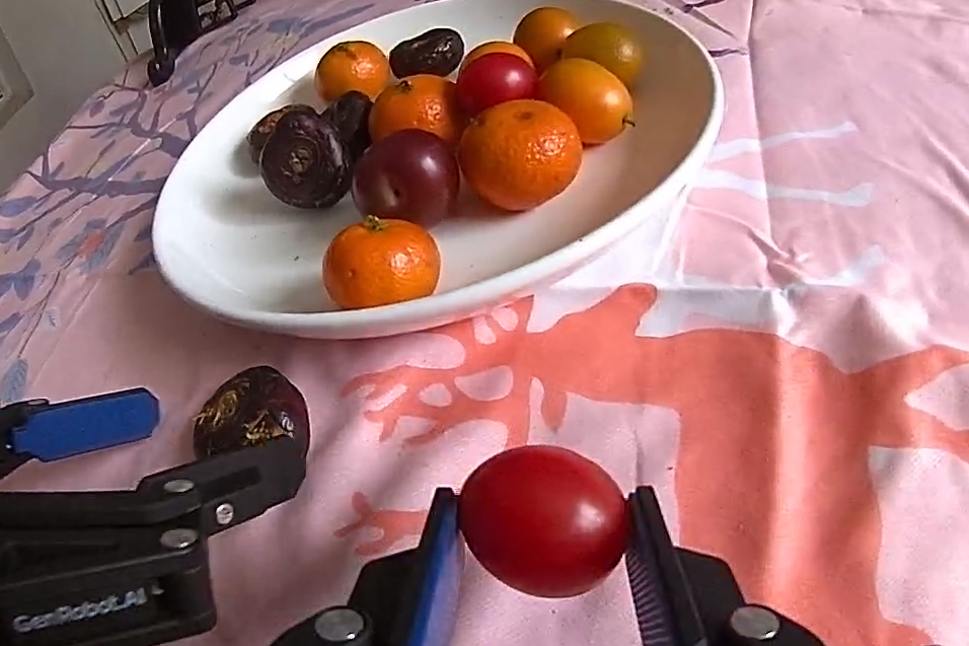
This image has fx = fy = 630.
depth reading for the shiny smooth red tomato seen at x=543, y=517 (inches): 4.2
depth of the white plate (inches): 9.6
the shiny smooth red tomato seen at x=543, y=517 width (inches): 1.2
